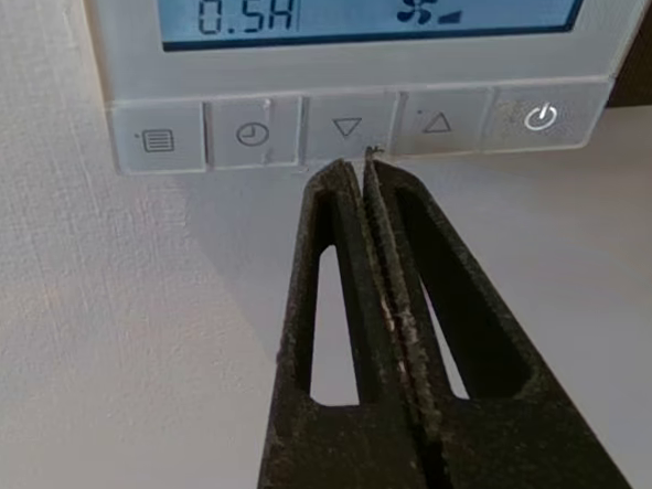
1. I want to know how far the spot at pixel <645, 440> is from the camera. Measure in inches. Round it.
11 inches.
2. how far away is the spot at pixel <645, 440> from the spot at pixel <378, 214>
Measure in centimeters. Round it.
21 centimeters.
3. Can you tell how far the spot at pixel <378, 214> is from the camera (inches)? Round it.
4 inches.
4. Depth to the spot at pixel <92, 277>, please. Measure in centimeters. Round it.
16 centimeters.
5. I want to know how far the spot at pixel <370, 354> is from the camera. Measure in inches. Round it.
4 inches.
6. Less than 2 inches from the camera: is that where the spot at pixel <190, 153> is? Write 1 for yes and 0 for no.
0
